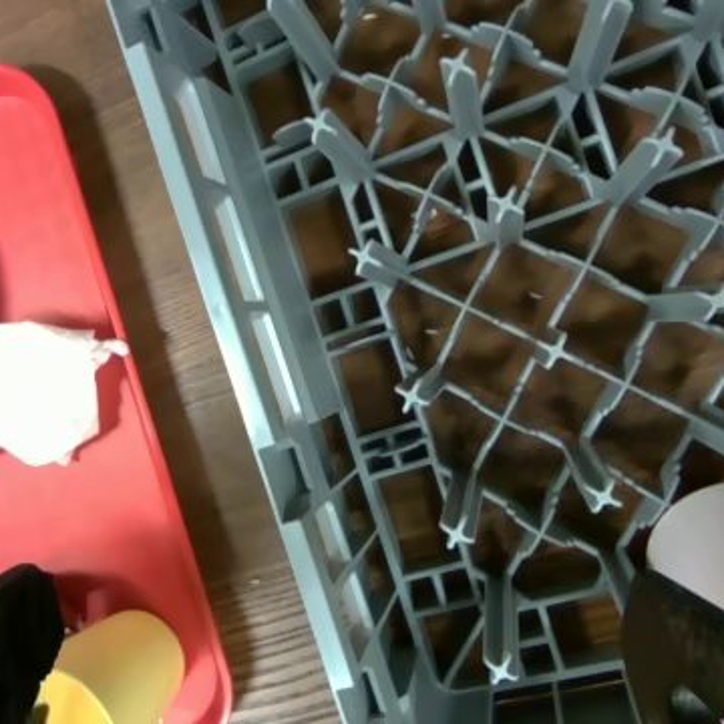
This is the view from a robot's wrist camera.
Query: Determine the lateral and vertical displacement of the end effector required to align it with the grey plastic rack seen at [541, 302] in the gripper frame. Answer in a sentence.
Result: In the gripper frame, pointing the fingers straight at the grey plastic rack seen at [541, 302] calls for a shift of 3.8 inches right and 1.2 inches down.
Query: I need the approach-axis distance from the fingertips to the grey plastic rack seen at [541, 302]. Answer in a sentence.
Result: Depth-wise, along the approach, the grey plastic rack seen at [541, 302] lies in front of the fingers by 8.6 inches.
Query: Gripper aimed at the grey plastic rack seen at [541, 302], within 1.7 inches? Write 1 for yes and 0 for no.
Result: 0
